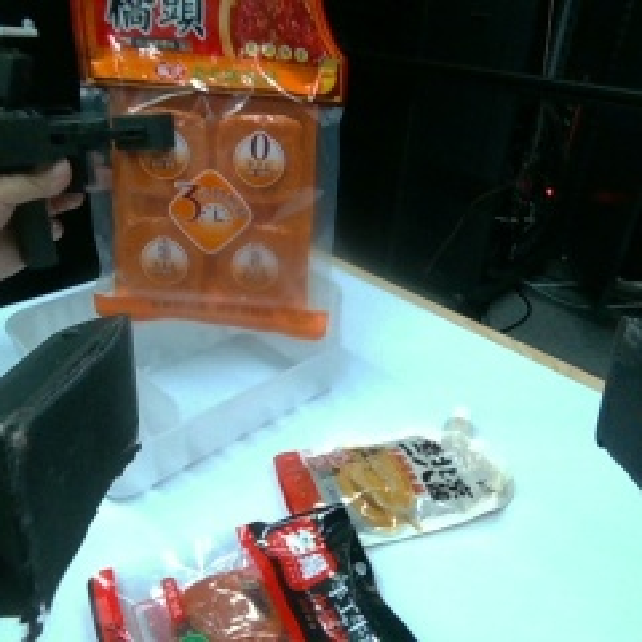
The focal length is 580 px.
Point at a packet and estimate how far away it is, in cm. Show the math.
Pixel: (279, 587)
Opposite edges: (97, 573), (373, 573)
Size in the image = 373 - 97 = 276 px
Physical size ~ 15.8 cm
Depth = focal length * physical size / size in the image = 580 * 15.8 / 276 = 33.2 cm
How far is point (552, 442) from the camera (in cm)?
46.4
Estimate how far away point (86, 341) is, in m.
0.082
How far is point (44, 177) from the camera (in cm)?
39.0
